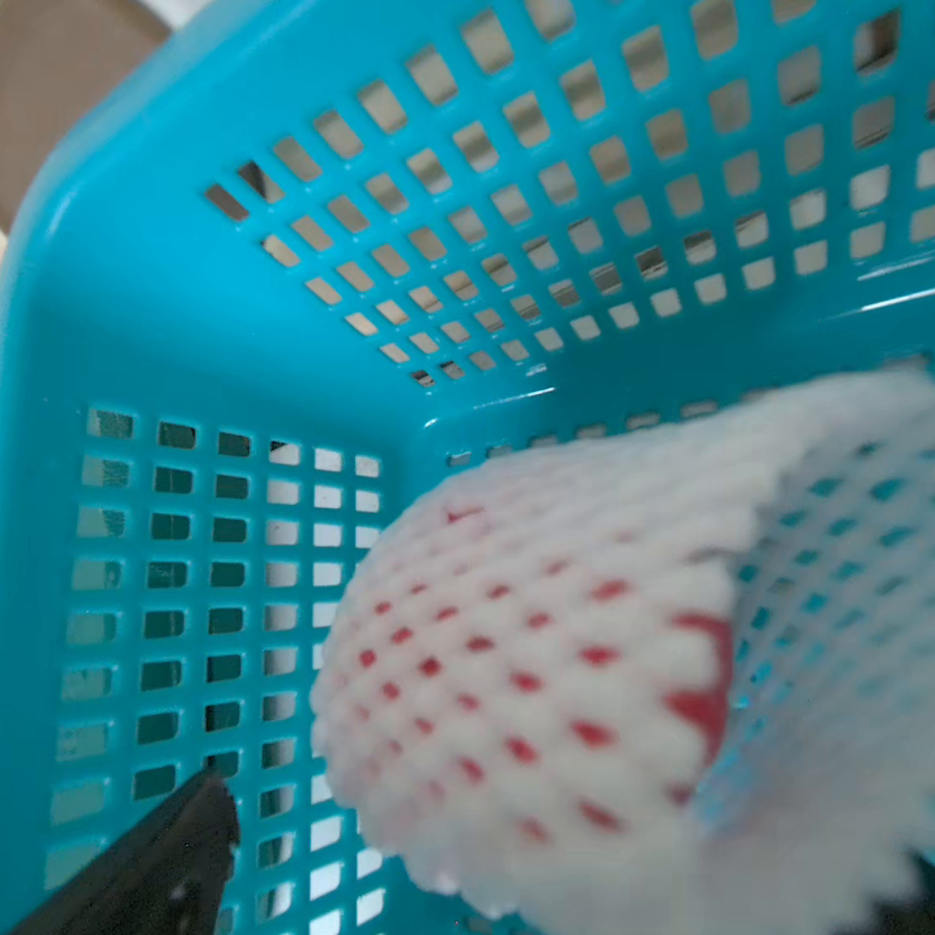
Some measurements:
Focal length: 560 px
the teal basket at (173,284) distance (gripper tips)	4.9 inches
